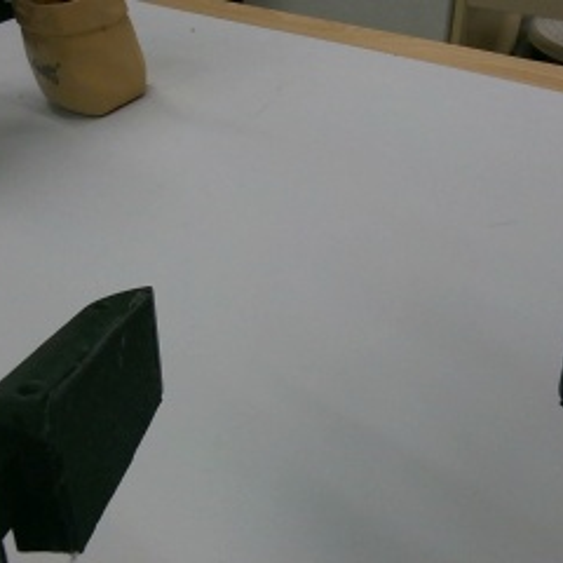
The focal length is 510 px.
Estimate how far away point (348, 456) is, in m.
0.177
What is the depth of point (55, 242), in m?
0.268
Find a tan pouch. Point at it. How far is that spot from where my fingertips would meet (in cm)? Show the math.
Where the fingertips would meet: at (356, 310), depth ~ 11.2 cm
Tan pouch: at (80, 38), depth ~ 33.2 cm
Forward = object depth - fingertip depth = 33.2 - 11.2 = 22.0 cm
Right of the fingertips ~ -16.3 cm
Down from the fingertips ~ -16.5 cm
Straight-line distance = sqrt(forward**2 + right**2 + down**2) = sqrt(22.0**2 + (-16.3)**2 + (-16.5)**2) = 32.0 cm
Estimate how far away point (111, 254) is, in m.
0.259
